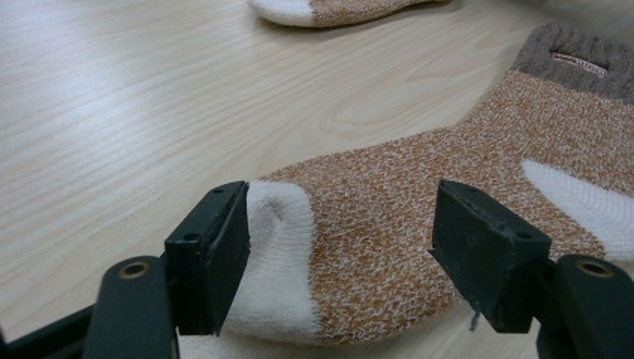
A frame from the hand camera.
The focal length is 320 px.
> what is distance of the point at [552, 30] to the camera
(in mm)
It's about 243mm away.
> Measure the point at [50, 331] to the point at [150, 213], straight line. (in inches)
About 3.9in apart.
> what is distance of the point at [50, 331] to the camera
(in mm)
The depth is 57mm.
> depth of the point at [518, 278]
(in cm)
Approximately 6.8cm.
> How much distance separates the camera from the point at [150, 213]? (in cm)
Estimated at 15.0cm.
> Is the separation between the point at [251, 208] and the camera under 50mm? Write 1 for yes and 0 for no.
0
